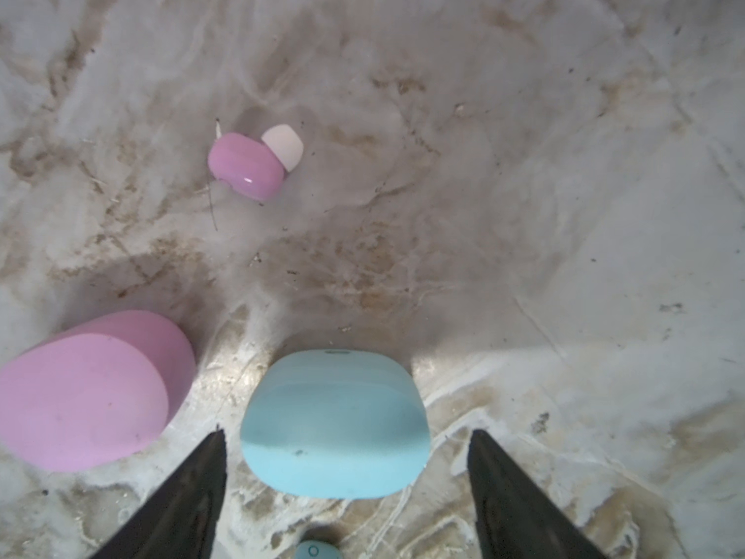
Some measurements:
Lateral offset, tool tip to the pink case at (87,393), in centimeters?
Left by 8 cm
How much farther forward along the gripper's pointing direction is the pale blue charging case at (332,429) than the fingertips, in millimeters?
Around 6 mm
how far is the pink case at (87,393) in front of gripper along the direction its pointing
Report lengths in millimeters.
Around 10 mm
